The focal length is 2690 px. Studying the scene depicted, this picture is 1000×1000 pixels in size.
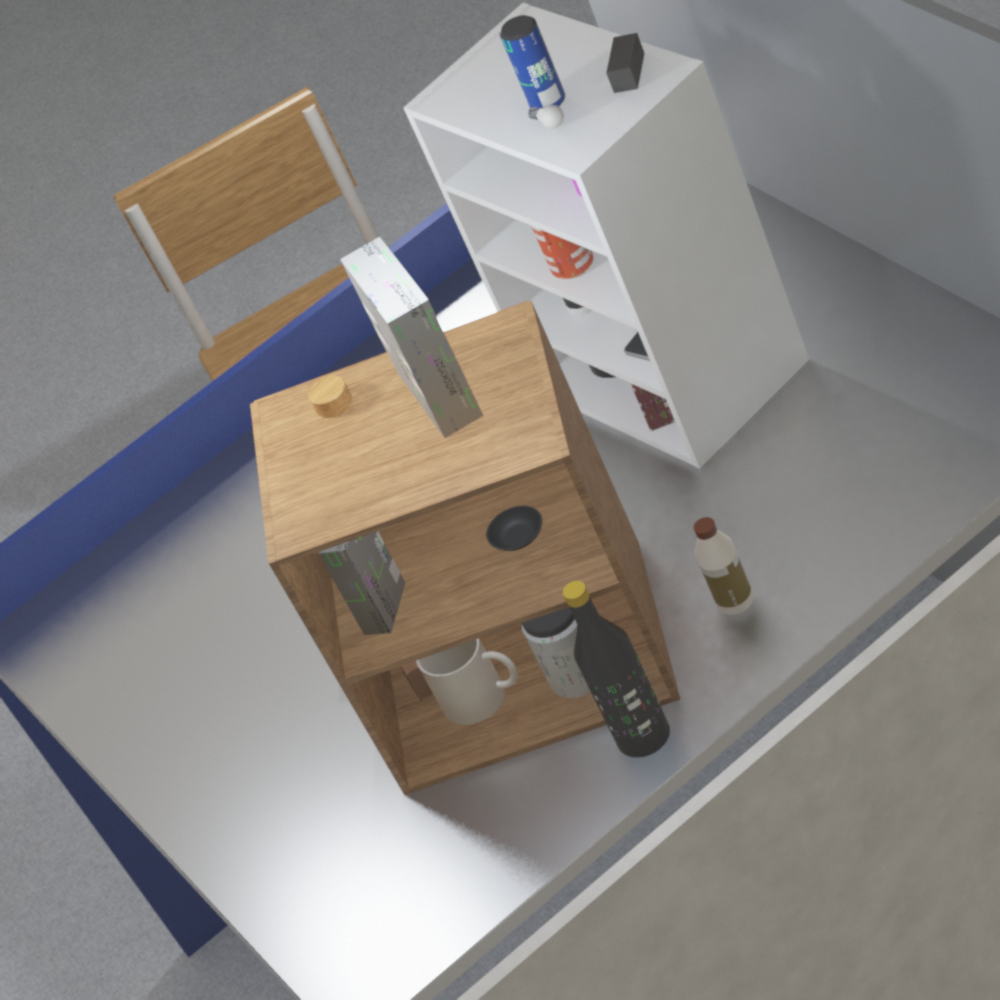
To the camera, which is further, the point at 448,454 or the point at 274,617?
the point at 274,617

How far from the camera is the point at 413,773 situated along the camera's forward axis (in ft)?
12.170

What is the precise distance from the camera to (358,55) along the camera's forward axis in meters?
6.650

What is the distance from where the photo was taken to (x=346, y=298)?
4.367m

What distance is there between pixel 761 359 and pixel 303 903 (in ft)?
3.432

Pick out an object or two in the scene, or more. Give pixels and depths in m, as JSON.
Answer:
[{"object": "block", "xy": [625, 63], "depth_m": 3.650}, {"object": "bulb", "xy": [547, 115], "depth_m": 3.644}]

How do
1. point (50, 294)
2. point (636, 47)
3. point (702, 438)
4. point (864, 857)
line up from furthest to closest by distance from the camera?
point (50, 294) > point (702, 438) > point (636, 47) > point (864, 857)

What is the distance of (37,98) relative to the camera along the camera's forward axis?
23.045 ft

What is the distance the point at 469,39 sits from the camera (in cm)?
653.3

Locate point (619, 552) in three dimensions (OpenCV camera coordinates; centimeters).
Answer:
(15.7, 6.9, 352.9)

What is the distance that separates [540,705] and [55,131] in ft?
11.801

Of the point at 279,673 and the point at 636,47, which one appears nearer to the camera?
the point at 636,47

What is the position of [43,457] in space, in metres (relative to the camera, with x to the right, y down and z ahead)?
(-1.010, -0.094, 5.955)

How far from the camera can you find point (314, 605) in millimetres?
3510

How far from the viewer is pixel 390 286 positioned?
10.970 feet

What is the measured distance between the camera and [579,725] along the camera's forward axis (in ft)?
12.032

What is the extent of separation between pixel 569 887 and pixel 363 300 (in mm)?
1530

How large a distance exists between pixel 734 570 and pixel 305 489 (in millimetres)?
621
